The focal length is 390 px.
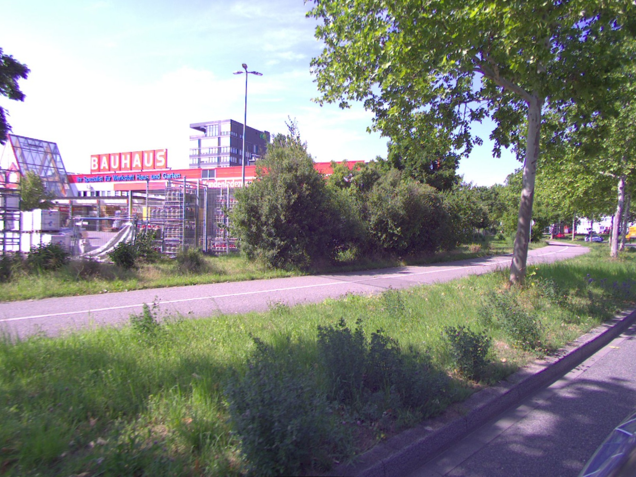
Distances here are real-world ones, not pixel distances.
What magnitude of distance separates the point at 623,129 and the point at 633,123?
66.0 inches

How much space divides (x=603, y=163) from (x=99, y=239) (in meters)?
24.1

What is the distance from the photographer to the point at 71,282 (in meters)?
8.60

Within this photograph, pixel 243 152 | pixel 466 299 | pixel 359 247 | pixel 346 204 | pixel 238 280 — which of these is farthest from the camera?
pixel 243 152

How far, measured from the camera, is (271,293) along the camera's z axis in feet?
28.6

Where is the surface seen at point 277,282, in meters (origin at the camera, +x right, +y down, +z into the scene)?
(-1.10, 1.13, 10.62)

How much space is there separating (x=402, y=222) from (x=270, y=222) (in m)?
6.79

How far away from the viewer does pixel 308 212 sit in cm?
1303

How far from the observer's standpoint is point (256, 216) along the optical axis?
1298 cm

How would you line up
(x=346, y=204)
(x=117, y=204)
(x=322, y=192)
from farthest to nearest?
(x=117, y=204)
(x=346, y=204)
(x=322, y=192)

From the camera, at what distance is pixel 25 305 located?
703 centimetres

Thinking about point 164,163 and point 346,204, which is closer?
point 346,204

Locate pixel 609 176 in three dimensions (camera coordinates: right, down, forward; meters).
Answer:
(16.76, -3.43, 22.95)

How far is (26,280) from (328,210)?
10.1 metres

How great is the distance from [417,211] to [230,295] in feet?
35.3

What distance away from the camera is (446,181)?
30.7 meters

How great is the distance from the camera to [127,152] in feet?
200

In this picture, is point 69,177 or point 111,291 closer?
point 111,291

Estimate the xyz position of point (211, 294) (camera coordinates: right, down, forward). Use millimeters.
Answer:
(-2295, 1169, 8499)

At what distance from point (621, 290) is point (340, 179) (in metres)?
11.0

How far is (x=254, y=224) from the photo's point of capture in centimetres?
1269

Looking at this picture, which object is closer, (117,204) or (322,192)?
(322,192)

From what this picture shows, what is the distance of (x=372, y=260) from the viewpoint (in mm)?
16148
